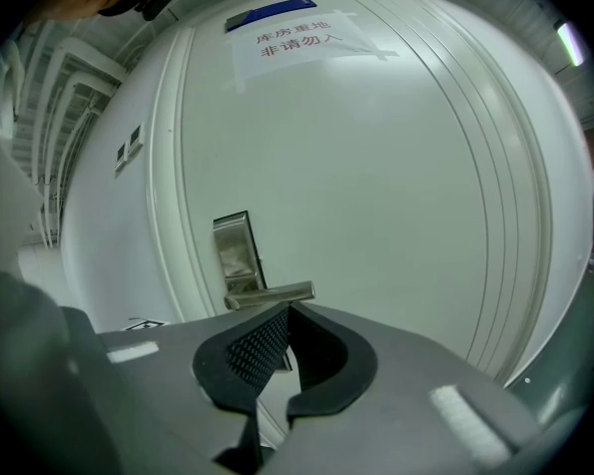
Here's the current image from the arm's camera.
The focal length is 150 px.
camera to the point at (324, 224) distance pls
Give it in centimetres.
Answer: 21.8 centimetres, roughly.
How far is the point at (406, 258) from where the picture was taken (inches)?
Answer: 8.1 inches or so.
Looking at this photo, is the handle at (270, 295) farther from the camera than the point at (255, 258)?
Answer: no
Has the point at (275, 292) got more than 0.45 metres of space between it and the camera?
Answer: no
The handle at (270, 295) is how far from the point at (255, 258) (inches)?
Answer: approx 2.8 inches
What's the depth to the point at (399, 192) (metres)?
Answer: Looks like 0.196 metres.
